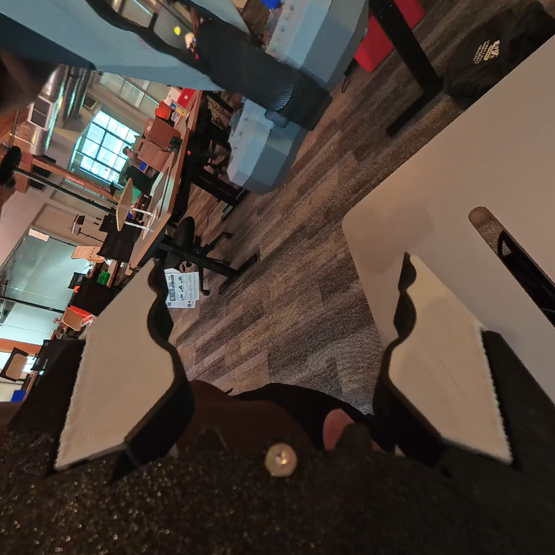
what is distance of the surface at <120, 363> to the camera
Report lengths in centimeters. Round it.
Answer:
8 centimeters from the camera.
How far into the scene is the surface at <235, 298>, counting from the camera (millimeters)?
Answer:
Estimated at 2369 millimeters.
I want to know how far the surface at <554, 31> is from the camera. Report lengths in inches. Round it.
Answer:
37 inches, roughly.
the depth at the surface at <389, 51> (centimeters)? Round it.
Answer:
It's roughly 190 centimeters from the lens.
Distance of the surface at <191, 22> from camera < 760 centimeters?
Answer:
Yes.
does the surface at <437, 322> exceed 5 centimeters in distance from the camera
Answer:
Yes.
